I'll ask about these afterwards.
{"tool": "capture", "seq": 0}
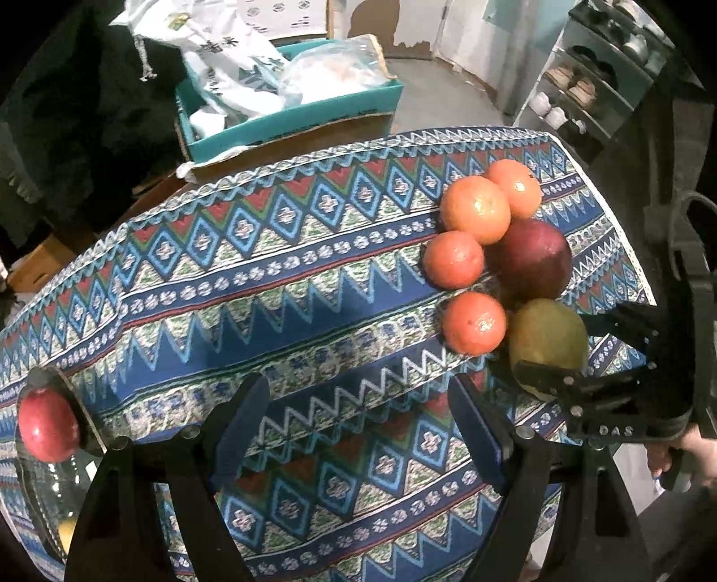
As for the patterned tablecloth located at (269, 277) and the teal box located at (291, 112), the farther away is the teal box.
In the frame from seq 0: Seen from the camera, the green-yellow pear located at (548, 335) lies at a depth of 6.1 inches.
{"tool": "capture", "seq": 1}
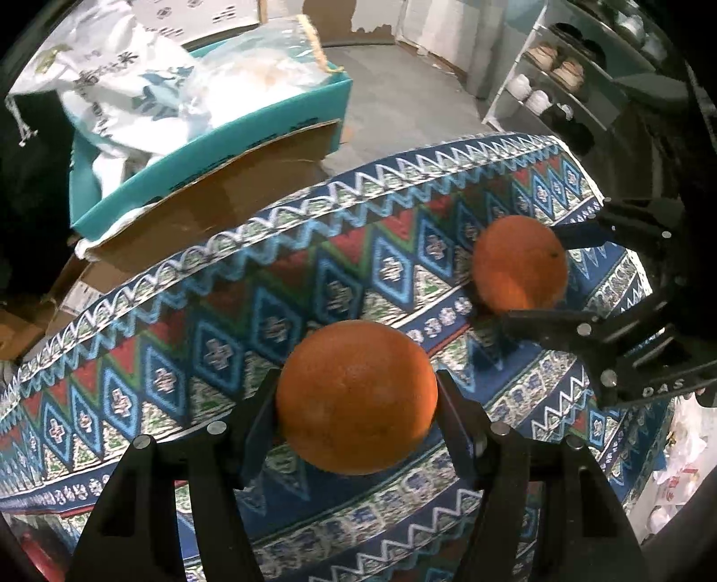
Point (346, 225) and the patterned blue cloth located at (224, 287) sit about 2.9 inches from each other.
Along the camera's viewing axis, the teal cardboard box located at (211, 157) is 8.7 inches out.
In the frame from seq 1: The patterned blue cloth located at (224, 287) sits 5.0 inches from the camera.
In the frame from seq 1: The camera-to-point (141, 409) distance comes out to 4.3 inches.
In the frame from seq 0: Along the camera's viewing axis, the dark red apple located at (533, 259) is 7.2 inches out.
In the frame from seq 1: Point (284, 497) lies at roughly 4.6 inches from the camera.
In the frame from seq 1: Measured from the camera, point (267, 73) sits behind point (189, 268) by 4.1 inches.
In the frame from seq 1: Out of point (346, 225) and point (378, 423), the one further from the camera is point (346, 225).
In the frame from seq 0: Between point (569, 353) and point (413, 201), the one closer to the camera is point (569, 353).
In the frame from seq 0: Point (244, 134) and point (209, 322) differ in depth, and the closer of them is point (209, 322).
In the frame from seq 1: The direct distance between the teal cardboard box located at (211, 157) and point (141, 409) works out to 9.3 inches.
